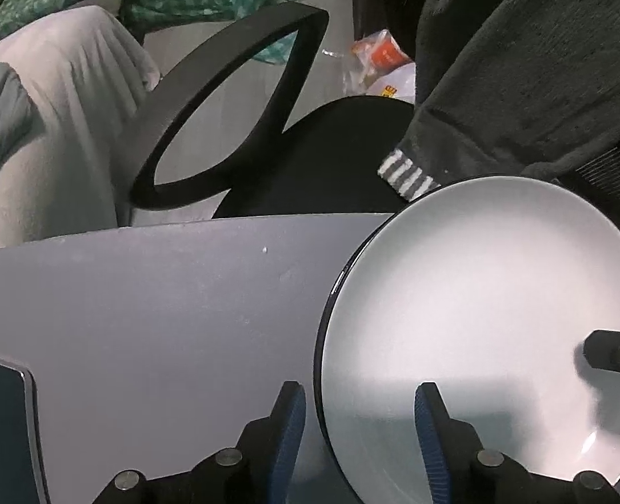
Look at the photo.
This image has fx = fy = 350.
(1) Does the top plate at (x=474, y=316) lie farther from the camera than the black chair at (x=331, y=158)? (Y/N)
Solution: N
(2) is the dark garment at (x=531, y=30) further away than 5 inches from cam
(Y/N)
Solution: Y
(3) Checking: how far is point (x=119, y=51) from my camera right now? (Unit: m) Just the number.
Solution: 0.712
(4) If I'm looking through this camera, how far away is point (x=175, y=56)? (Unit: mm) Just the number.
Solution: 1005
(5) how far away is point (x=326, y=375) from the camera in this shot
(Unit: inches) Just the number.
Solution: 4.8
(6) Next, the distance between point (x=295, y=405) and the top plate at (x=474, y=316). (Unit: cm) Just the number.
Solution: 9.0
